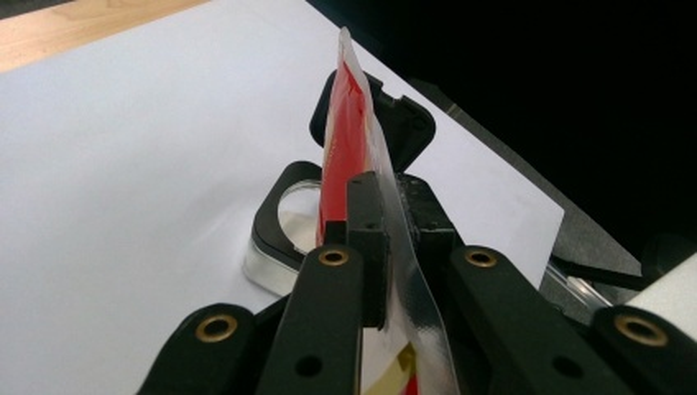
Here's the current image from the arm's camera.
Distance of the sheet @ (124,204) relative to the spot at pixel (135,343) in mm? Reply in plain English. ~106 mm
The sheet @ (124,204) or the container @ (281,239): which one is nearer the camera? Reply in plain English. The container, by the look of it.
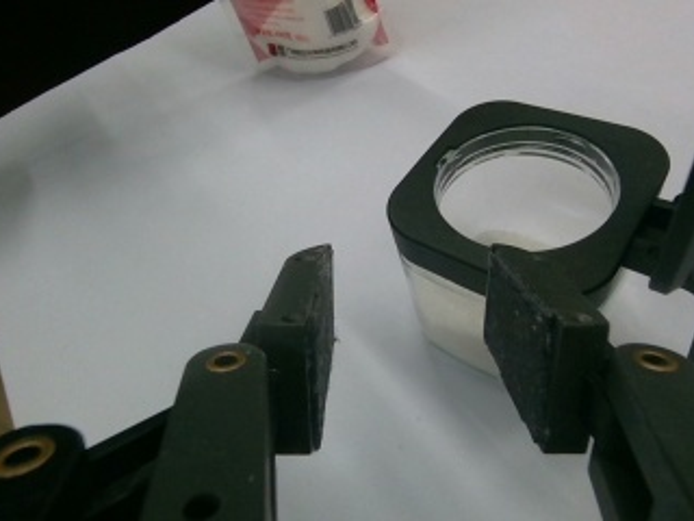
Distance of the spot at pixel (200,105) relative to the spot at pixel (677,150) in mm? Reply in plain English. ~344 mm
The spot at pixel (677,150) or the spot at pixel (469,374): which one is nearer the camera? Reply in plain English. The spot at pixel (469,374), by the look of it.
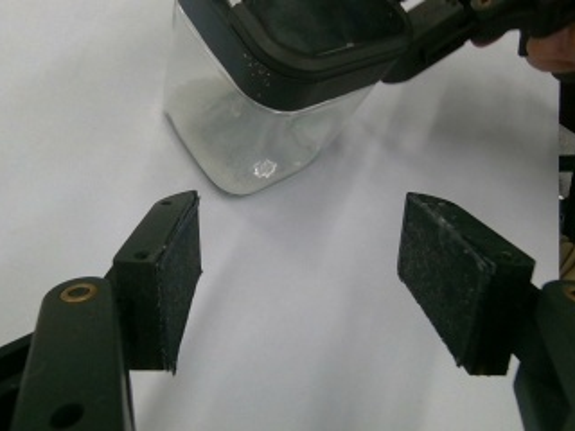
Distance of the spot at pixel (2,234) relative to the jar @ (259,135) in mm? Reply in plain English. ~110 mm
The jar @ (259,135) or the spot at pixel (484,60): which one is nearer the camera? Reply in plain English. The jar @ (259,135), by the look of it.
